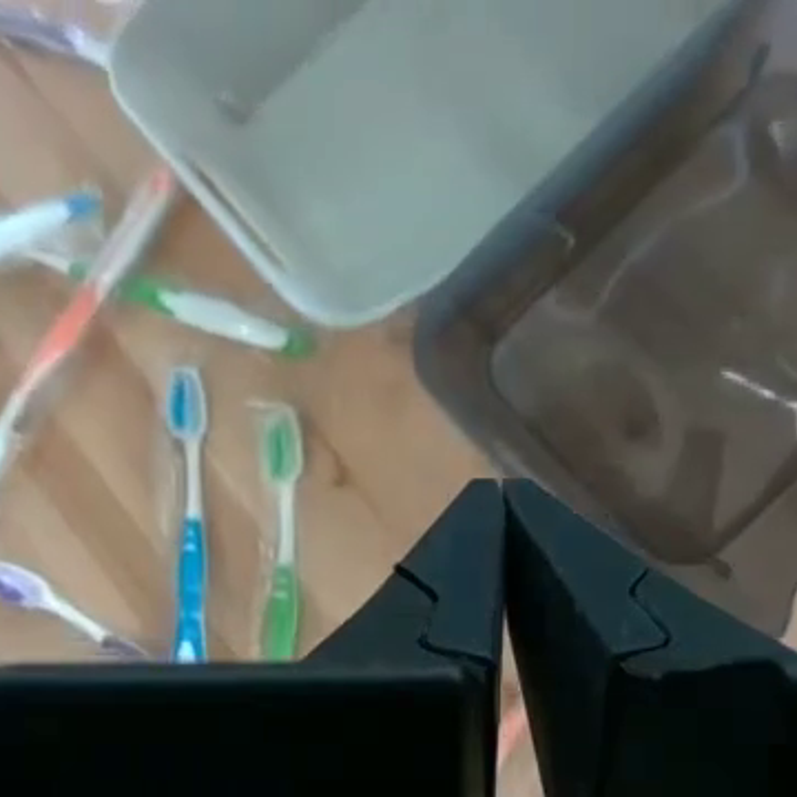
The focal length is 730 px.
[request] If the gripper wants to steer clear of the purple-bristled toothbrush at (9, 583), which way should it move laterally?
A. right
B. left
[reply] A
[request] Is the green-bristled toothbrush at (280, 430) down or up from the purple-bristled toothbrush at (9, 583) as it appears in the image?
A. up
B. down
[reply] A
[request] If the gripper wants to steer clear of the green-bristled toothbrush at (280, 430), which way should it move laterally?
A. left
B. right
[reply] B
